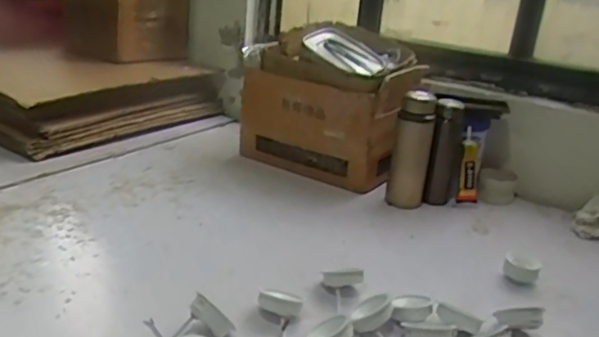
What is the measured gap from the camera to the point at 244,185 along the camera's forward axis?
1234 millimetres

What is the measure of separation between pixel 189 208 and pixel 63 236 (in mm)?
240

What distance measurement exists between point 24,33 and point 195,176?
910 mm

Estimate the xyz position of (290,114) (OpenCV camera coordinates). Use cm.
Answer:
(-2.2, -12.8, 132.3)

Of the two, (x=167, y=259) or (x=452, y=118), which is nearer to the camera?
(x=167, y=259)

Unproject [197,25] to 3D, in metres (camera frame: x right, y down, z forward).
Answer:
(-0.316, -0.444, 1.743)

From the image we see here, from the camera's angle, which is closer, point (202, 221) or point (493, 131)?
point (202, 221)

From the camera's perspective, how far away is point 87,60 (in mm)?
1575

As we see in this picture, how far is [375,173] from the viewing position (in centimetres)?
126.7

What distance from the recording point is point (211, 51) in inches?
69.22

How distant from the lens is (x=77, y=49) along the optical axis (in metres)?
1.583

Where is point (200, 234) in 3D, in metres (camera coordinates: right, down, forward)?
(-0.180, 0.119, 1.014)

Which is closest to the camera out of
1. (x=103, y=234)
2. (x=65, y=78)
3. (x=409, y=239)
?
(x=103, y=234)

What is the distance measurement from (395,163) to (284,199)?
0.260m

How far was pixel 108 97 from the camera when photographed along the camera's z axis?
1.417 metres

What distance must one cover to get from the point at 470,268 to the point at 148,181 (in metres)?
0.691

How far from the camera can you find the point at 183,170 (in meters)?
1.321

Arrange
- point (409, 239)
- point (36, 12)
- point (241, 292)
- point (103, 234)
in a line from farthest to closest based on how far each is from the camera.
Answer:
point (36, 12) > point (409, 239) > point (103, 234) > point (241, 292)

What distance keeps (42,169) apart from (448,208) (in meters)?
0.905

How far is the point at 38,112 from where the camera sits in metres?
1.273

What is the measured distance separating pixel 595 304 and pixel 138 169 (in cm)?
95.7

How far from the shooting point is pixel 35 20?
5.788ft

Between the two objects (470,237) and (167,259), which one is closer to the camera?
(167,259)
